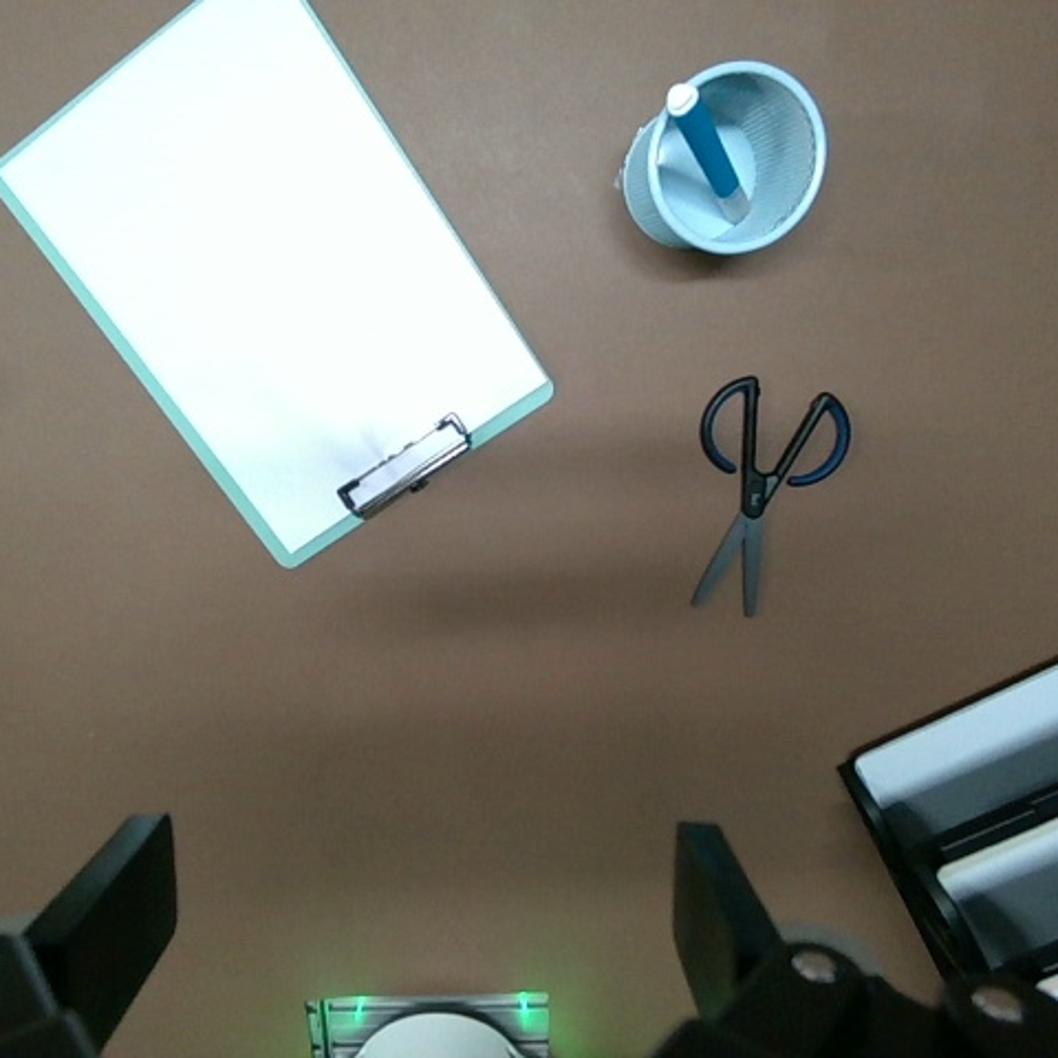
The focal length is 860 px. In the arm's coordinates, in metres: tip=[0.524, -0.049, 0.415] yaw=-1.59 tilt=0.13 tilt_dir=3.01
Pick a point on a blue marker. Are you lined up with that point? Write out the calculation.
Blue marker: at (686, 109)
Going straight down, the gripper lands at: (474, 469)
Offset right in the image ≈ 0.105 m
Offset up in the image ≈ 0.194 m
Image right, in the arm's axes = (cos(yaw), sin(yaw)) = (cos(-1.59), sin(-1.59)) = (-0.019, -1.000)
Image up, in the arm's axes = (-sin(yaw), cos(yaw)) = (1.000, -0.019)
Move = offset right × image right + offset up × image up = 0.105 × (-0.019, -1.000) + 0.194 × (1.000, -0.019) = (0.192, -0.109) m
New position = tip + move = (0.524, -0.049) + (0.192, -0.109) = (0.716, -0.158) m
Distance to move = √(0.192² + (-0.109)²) = 0.221 m
Lined up (within 0.02 m)? 0.221 ≥ 0.02, so no
